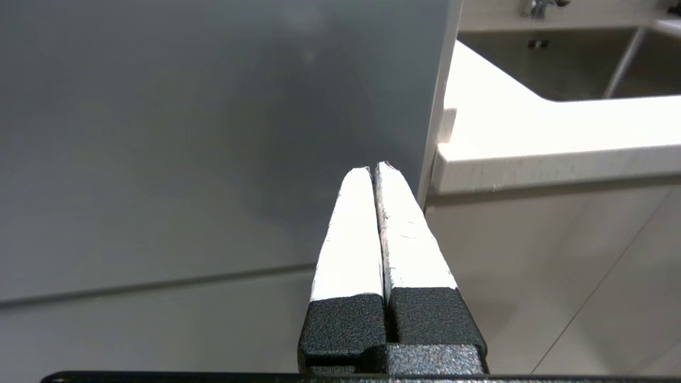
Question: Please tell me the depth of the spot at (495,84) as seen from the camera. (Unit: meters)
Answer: Depth: 0.453 meters.

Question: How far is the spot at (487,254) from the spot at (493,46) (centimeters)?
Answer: About 53.3 centimeters.

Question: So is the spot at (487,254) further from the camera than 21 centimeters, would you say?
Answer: Yes.

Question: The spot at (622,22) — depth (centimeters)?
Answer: I'd say 76.3 centimeters.

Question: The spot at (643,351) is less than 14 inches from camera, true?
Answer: No.

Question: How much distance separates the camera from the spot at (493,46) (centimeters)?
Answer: That's 74.5 centimeters.

